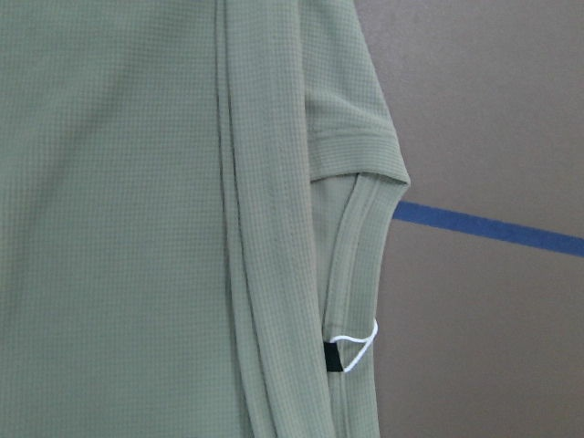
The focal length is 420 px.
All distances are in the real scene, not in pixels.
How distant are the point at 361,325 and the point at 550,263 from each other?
0.362 ft

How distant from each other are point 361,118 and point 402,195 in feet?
0.14

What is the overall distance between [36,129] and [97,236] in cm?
5.3

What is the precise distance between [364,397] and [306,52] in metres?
0.17

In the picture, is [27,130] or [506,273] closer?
[27,130]

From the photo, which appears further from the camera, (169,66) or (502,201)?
(502,201)

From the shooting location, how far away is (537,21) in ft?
0.75

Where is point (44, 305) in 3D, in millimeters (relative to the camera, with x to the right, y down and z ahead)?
(-106, 37, 180)

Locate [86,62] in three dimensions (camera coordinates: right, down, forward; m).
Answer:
(-0.092, -0.069, 0.188)

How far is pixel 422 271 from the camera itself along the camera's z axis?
0.697ft

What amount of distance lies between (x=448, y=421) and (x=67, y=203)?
209mm

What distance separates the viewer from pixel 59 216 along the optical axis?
7.22 inches

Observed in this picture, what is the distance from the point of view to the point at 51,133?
0.18 m

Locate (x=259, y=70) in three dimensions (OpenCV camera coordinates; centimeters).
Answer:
(-1.5, -6.7, 19.2)

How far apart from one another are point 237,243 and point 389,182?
8.0 cm

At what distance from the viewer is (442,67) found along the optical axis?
0.719ft

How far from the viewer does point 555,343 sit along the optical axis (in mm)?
224

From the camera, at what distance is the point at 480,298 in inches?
8.57

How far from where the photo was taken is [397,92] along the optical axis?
0.21m

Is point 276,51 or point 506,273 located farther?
point 506,273

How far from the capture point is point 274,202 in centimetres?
18.9
